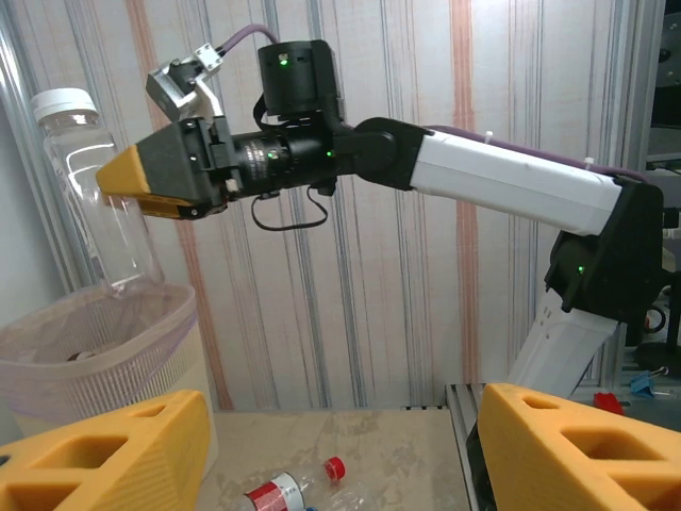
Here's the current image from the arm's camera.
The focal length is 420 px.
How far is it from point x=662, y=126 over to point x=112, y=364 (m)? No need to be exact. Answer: roughly 0.95 m
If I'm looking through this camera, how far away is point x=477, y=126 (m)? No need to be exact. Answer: That's 0.68 m.
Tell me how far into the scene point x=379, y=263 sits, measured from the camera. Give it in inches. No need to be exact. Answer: It's roughly 31 in from the lens.
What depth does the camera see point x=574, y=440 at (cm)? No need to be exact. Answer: Point x=574, y=440 sits about 7 cm away.
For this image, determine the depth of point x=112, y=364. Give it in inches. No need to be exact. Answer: Depth: 19 in.
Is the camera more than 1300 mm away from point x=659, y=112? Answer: nope
